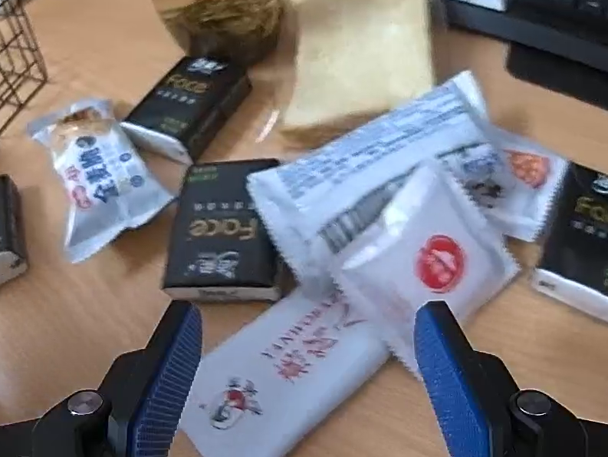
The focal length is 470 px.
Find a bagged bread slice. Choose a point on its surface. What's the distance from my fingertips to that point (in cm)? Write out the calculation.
Where the fingertips would meet: at (309, 320), depth ≈ 12.9 cm
Bagged bread slice: at (364, 38), depth ≈ 25.2 cm
Forward = object depth - fingertip depth = 25.2 - 12.9 = 12.3 cm
Right of the fingertips ≈ 3.2 cm
Down from the fingertips ≈ -12.0 cm
Distance = √(forward² + right² + down²) = √(12.3² + 3.2² + (-12.0)²) = 17.5 cm
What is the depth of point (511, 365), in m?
0.165
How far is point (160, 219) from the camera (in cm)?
22.7
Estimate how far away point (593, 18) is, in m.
0.245
